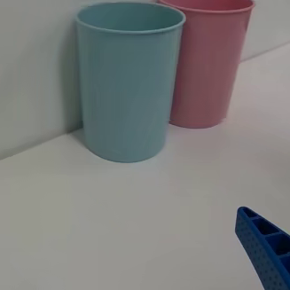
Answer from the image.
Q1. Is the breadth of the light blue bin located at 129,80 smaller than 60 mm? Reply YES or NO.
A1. NO

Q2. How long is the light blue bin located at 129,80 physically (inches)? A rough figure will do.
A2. 11

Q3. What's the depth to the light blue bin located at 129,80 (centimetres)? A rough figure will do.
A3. 50

